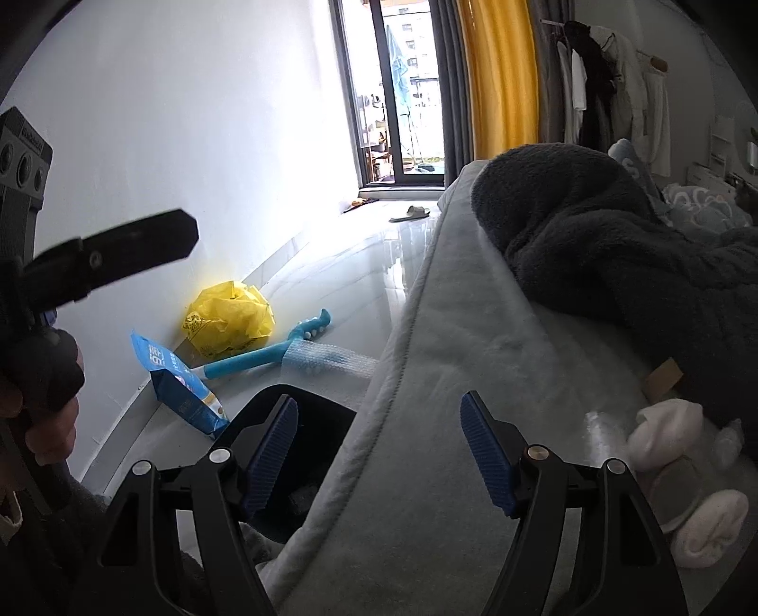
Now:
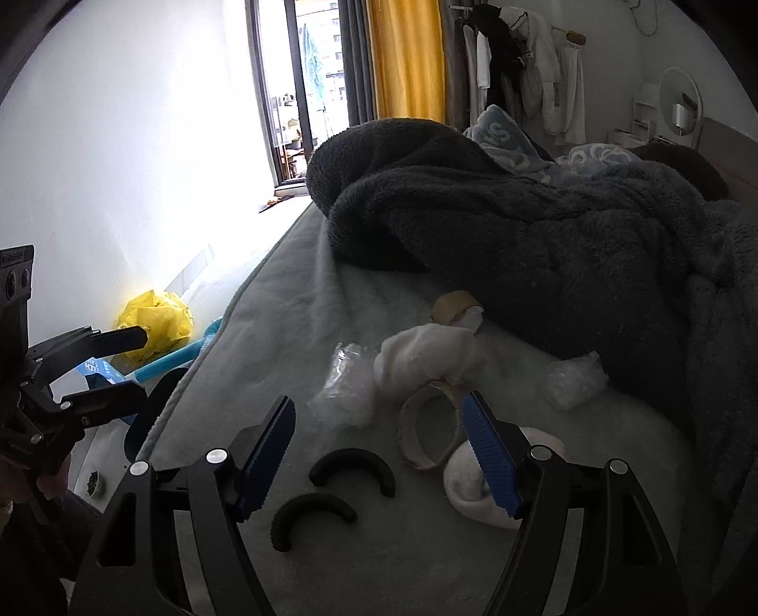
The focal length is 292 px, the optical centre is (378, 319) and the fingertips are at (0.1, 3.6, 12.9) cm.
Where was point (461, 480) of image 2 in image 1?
[698, 537]
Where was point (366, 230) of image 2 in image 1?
[576, 272]
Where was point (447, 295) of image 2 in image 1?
[666, 363]
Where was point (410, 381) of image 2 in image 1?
[670, 456]
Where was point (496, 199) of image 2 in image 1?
[683, 261]
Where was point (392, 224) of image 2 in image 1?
[613, 275]
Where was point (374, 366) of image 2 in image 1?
[632, 438]
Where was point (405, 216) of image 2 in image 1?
[629, 271]
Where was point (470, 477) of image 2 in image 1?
[703, 534]
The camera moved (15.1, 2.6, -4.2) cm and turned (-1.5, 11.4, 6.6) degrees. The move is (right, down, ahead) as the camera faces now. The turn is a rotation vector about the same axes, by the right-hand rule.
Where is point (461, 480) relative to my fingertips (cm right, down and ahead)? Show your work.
Match in image 1: (698, 537)
Lens distortion: too large to triangulate
Estimated depth ≈ 12.3 cm
Right of the camera ≈ 4.1 cm
Down from the camera ≈ 7.9 cm
From the fingertips = (right, down, depth) - fingertips = (4.1, 7.9, 12.3) - (0.1, 3.6, 12.9) = (4.0, 4.3, -0.6) cm
Between the fingers? no
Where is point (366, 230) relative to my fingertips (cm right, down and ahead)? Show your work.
Match in image 1: (576, 272)
Lens distortion: too large to triangulate
Estimated depth ≈ 30.7 cm
Right of the camera ≈ -1.3 cm
Down from the camera ≈ -9.7 cm
From the fingertips = (right, down, depth) - fingertips = (-1.3, -9.7, 30.7) - (0.1, 3.6, 12.9) = (-1.4, -13.3, 17.8) cm
Between the fingers? no
